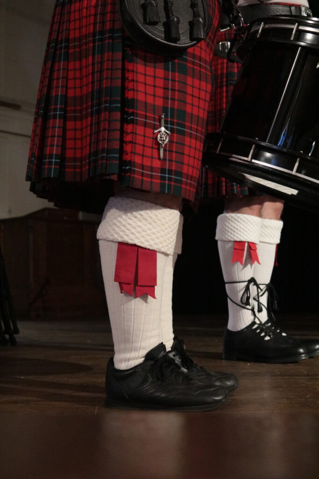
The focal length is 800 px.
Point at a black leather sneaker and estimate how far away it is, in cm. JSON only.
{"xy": [159, 386], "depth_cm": 181.8}
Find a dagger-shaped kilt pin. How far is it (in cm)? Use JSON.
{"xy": [162, 135], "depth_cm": 178.8}
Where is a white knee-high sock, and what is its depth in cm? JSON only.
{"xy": [144, 307], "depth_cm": 182.0}
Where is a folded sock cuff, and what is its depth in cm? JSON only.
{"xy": [141, 225], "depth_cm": 179.8}
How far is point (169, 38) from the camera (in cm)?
175.6
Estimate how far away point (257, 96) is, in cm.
197.4
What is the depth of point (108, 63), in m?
1.802
